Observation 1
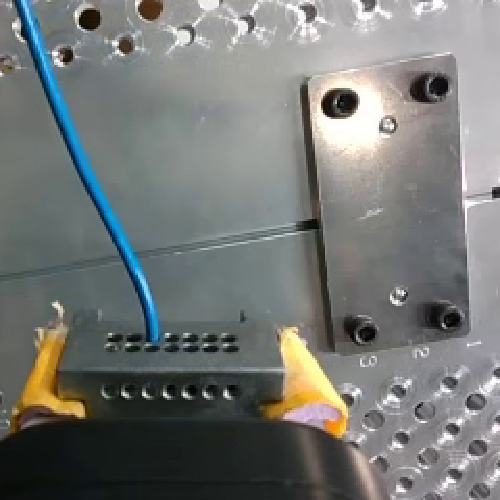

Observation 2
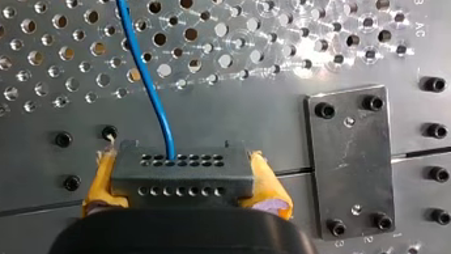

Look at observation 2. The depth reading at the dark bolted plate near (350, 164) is 26 centimetres.
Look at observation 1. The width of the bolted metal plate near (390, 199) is 5 centimetres.
